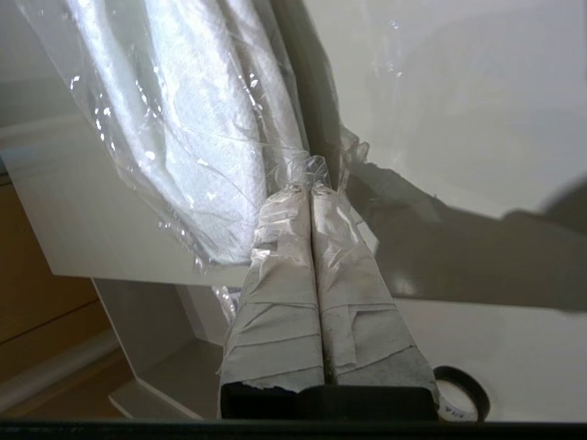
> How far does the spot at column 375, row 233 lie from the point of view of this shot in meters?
0.387
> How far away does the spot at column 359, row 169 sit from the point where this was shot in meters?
0.371
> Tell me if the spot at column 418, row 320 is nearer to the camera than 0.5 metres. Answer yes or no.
yes
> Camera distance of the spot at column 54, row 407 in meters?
1.679
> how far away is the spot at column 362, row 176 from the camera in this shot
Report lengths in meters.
0.371
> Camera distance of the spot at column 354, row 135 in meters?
0.359
